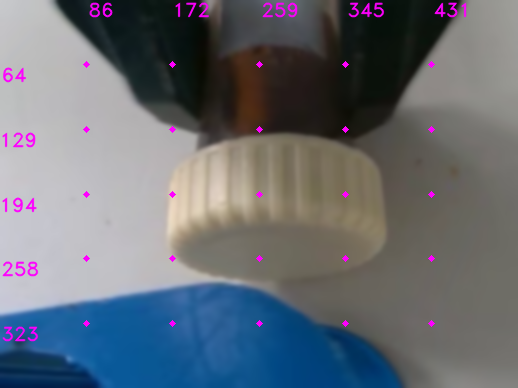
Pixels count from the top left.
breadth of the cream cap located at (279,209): 3.2 cm
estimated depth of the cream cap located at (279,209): 6.9 cm
